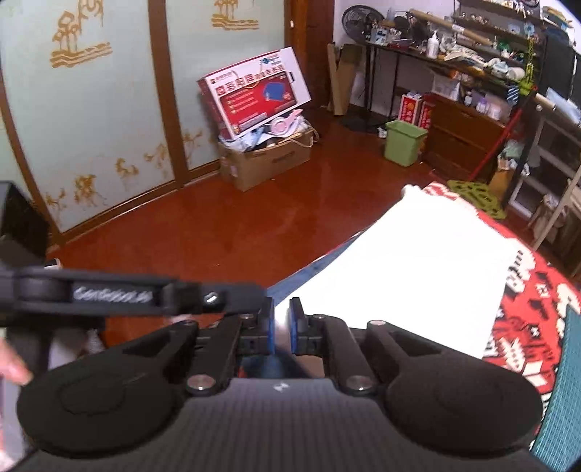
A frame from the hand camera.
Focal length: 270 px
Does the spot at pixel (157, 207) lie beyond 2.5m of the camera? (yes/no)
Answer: no
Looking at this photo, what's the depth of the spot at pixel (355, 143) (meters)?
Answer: 1.76m from the camera.
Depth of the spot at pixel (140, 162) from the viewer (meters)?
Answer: The camera is 1.11m from the spot at pixel (140, 162).
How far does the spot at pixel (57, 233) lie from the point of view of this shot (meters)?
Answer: Maybe 0.97m.
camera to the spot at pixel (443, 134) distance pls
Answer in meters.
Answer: Approximately 1.38m.
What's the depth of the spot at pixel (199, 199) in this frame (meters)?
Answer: 1.27m.
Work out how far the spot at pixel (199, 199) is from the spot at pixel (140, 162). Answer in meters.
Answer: The distance is about 0.35m.
